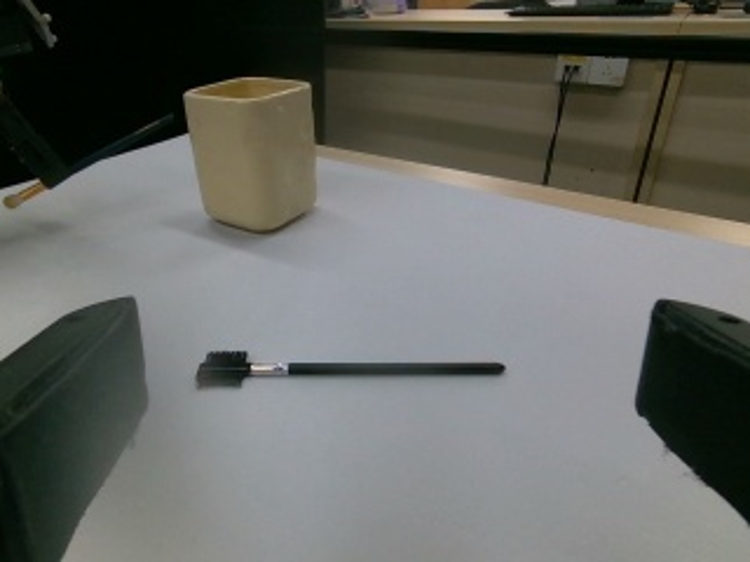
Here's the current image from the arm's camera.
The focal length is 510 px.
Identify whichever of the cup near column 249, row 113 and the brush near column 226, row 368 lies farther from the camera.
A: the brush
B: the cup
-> B
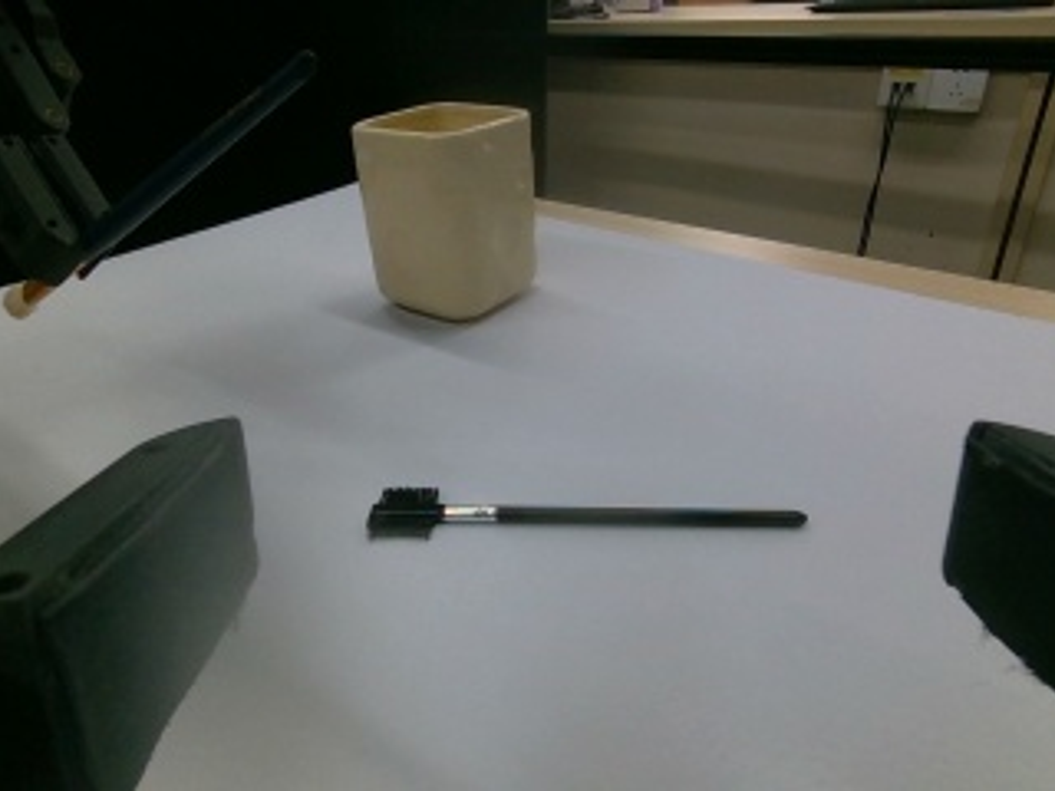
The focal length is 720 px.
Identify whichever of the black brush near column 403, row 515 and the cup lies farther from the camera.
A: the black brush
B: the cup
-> B
